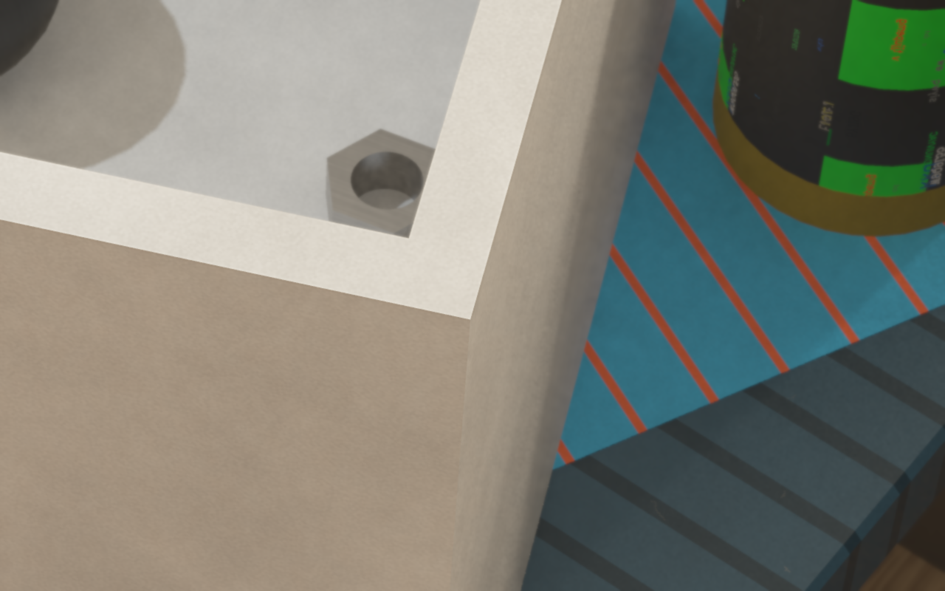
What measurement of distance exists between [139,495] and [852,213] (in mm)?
270

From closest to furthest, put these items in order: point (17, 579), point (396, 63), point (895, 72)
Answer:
point (17, 579) < point (895, 72) < point (396, 63)

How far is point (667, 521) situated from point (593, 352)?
1.83 inches

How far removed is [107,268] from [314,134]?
28.9 cm

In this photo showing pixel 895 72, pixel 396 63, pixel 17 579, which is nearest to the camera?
pixel 17 579

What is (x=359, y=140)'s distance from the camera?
958mm

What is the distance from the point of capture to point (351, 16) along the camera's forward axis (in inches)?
39.24

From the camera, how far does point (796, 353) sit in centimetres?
94.9

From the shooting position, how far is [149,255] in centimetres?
68.4

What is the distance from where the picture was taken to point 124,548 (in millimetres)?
756

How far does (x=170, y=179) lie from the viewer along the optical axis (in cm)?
96.6

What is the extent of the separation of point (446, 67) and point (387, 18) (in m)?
0.020

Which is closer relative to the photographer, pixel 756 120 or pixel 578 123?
pixel 578 123

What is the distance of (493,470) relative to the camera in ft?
2.559

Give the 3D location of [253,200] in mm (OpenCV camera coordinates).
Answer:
(-49, -21, 964)

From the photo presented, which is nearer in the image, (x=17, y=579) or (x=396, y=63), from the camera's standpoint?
(x=17, y=579)

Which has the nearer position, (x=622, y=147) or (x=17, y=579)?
(x=17, y=579)

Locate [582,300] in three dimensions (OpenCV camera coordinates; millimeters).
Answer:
(24, 1, 912)

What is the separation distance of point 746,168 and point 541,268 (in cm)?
19.0

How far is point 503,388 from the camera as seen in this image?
0.764m

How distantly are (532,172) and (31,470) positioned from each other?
102mm

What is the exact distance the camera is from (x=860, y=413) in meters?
0.940

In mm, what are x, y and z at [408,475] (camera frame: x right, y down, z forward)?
(-11, 30, 717)
